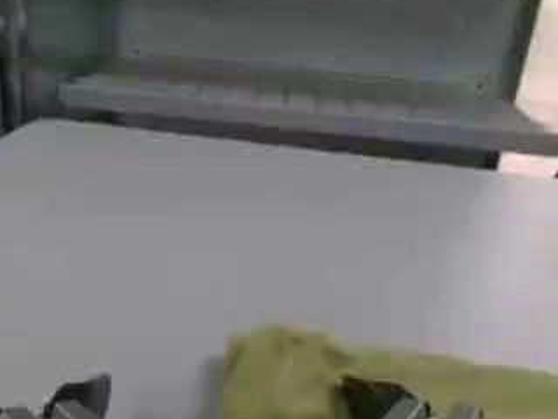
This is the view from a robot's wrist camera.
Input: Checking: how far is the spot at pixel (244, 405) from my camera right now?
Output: 0.211 m
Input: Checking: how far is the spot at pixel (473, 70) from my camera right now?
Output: 1.383 m
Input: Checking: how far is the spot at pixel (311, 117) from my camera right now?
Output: 1.069 m
